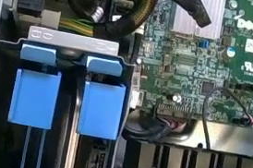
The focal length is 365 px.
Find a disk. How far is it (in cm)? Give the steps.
Location: (101, 110)
Edges: (96, 137), (105, 84)
Span in pixels = √((105 − 96)² + (137 − 84)²) = 54 px
Physical span ≈ 2.6 cm
Depth = focal length × physical span / span in pixels = 365 × 2.6 / 54 = 17.6 cm
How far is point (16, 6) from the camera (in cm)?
18.3
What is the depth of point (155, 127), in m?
0.312
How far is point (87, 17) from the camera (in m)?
0.304
